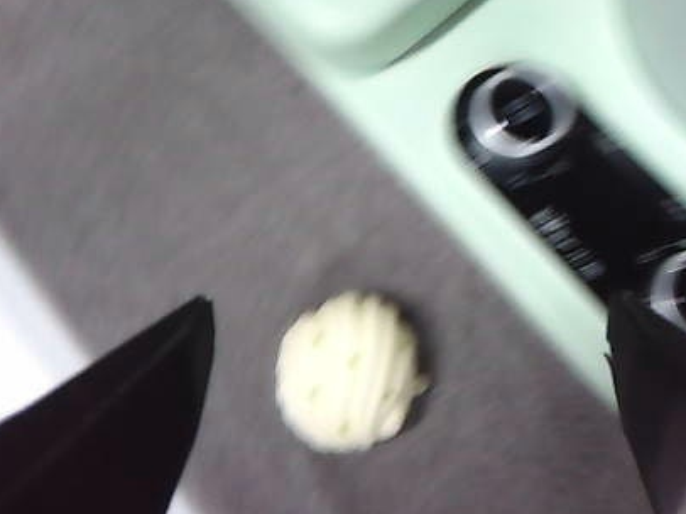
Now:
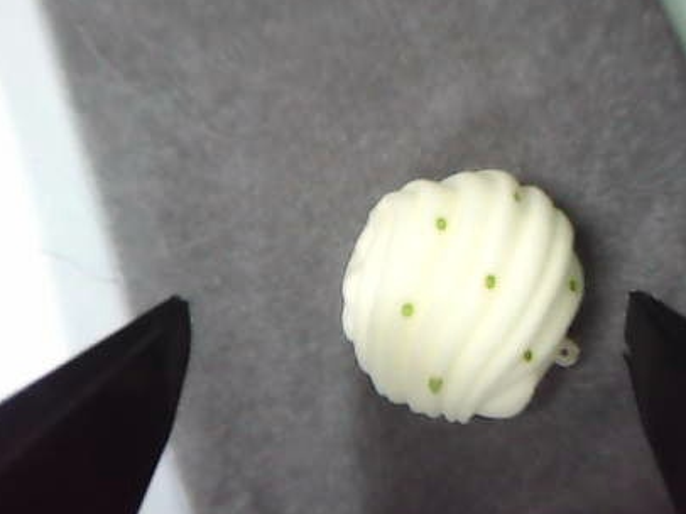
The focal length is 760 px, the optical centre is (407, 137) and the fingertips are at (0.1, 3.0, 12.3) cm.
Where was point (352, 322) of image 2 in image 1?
[287, 414]
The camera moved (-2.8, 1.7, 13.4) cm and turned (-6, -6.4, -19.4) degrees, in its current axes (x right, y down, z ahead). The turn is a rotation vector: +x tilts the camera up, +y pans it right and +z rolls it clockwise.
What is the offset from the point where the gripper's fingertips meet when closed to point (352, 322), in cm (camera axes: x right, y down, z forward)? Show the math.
In image 1: (287, 414)
Lens distortion: small
With the camera's turn undone = (287, 414) rotated by (6, 6.4, 19.4) degrees = (306, 286)
Parallax in x = 306 - 352 = -46 px
Pixels from centre = 306 - 407 = -101 px
Depth = (focal length * move right - pixels from centre * move ahead) / parallax = (760 * (-2.8) - (-101) * 13.4) / (-46) = (-2128 - (-1353.4)) / (-46) = -774.6 / (-46) = 16.8 cm
Right of the camera = (x - centre x) * depth / focal length = (352 - 407) * 16.8 / 760 = -1.2 cm
Down from the camera = (y - centre y) * depth / focal length = (322 - 137) * 16.8 / 760 = 4.1 cm
From the fingertips = (right, down, depth) - fingertips = (-1.2, 4.1, 16.8) - (0.1, 3.0, 12.3) = (-1.3, 1.1, 4.5) cm
Would closing now pinch that exact spot? no
